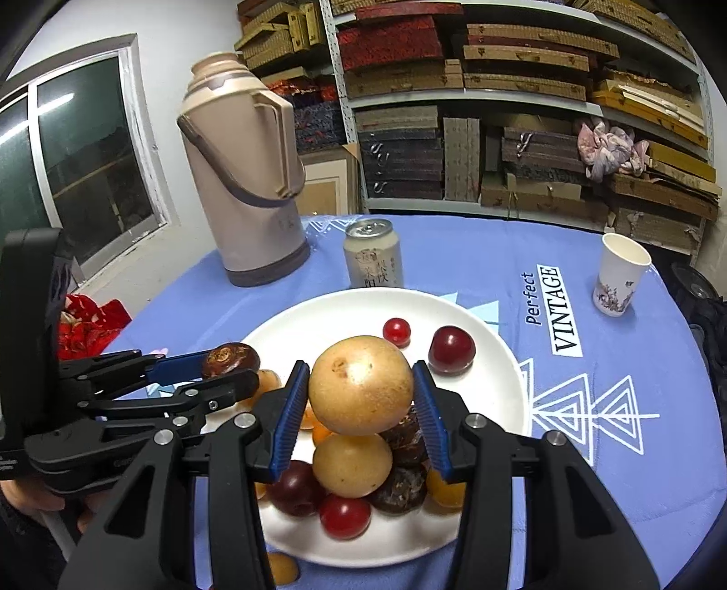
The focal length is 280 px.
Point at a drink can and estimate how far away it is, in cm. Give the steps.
Pixel: (372, 250)
Edges: (345, 256), (400, 251)
Span in pixels = sqrt((400 - 345)**2 + (256 - 251)**2) = 55 px
True span ~ 6.1 cm
Depth = focal length * true span / span in pixels = 280 * 6.1 / 55 = 31.1 cm
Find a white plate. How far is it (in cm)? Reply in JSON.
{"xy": [493, 390], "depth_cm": 19.8}
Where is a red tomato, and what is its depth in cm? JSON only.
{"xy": [344, 517], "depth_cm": 12.2}
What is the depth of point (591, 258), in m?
0.328
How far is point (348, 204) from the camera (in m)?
1.267
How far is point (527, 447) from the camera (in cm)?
6.4
